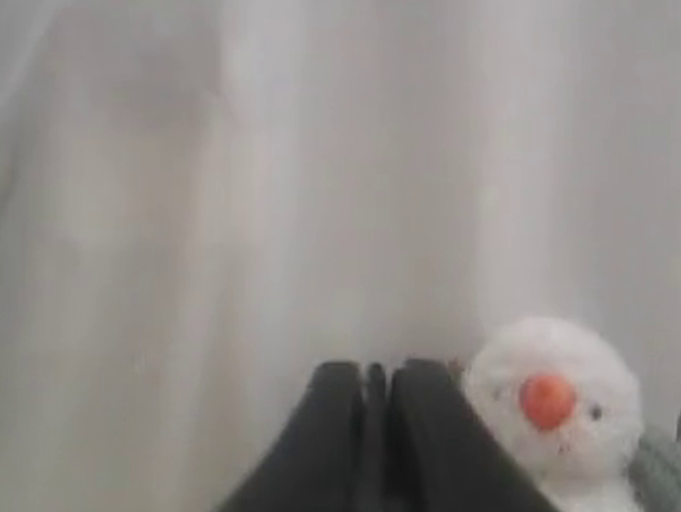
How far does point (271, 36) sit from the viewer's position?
0.636 meters

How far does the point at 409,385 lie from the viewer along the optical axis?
0.109 meters

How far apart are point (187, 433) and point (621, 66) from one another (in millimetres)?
375

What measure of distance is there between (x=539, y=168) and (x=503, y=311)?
0.323 ft

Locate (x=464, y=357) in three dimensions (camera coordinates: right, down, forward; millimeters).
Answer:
(84, 69, 697)

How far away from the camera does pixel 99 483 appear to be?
0.692 m

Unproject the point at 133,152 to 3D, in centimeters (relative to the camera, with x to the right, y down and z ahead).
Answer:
(-12.8, -6.4, 64.4)

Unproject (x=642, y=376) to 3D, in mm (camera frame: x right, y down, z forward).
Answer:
(212, 85, 721)

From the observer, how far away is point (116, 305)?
664 mm

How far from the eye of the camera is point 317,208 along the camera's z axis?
2.186ft

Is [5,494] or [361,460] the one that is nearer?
[361,460]

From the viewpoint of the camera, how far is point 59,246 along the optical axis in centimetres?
65.3

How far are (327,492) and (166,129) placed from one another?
1.888 ft

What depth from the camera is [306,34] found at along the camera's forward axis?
0.643m

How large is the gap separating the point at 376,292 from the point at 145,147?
0.175 meters

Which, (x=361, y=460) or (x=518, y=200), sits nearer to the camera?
(x=361, y=460)

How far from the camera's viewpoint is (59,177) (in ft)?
2.112

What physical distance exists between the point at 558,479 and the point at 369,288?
0.180 m

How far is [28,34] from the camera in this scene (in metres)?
0.626

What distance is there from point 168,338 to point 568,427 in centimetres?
26.0

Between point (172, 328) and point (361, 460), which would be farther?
point (172, 328)
